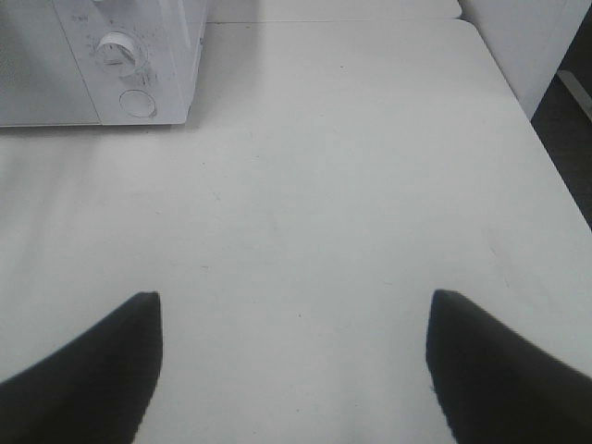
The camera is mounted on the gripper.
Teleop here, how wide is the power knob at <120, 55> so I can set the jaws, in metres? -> 0.040 m
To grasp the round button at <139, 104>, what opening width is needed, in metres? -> 0.035 m
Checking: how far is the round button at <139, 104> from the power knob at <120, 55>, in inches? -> 2.8 in
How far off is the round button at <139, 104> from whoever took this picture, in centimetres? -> 49.1 cm
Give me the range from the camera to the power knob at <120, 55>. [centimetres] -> 42.8 cm
